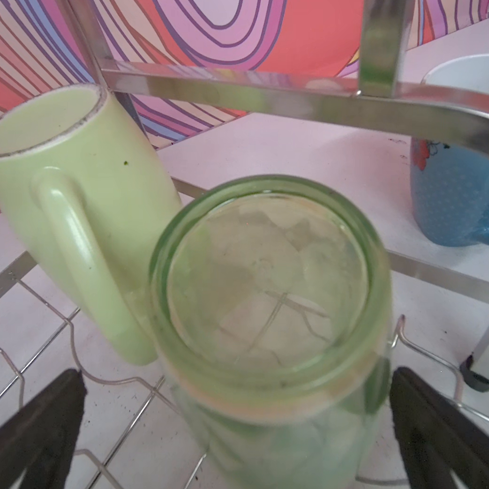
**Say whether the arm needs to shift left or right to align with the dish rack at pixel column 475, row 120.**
Relative to the gripper, the dish rack at pixel column 475, row 120 is on the right.

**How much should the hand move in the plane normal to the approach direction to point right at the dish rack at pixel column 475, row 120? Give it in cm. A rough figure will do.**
To center the dish rack at pixel column 475, row 120 on the tool axis, the gripper moves 7 centimetres to the right and 7 centimetres up.

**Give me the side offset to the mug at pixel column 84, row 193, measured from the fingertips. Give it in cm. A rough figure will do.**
Lining my fingers up with the mug at pixel column 84, row 193 takes a sideways move of 6 centimetres to the left.

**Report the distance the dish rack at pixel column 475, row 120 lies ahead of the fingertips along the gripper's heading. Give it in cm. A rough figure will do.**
For the fingertips to be even with the dish rack at pixel column 475, row 120, the arm must advance 3 centimetres.

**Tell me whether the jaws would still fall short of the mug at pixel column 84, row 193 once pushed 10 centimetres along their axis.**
No

